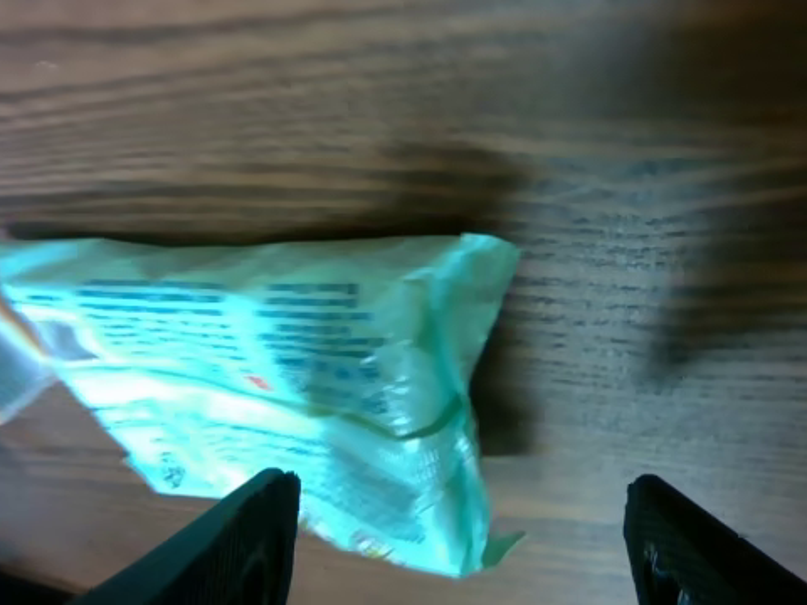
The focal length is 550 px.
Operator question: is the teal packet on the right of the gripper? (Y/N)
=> N
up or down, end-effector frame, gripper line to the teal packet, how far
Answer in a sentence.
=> Viewed through the wrist-mounted camera, the teal packet is displaced vertically from the gripper's boresight by 0.018 m up.
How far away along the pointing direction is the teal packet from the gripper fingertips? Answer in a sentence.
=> The teal packet lies ahead of the gripper tips, along the gripper axis, by 0.017 m.
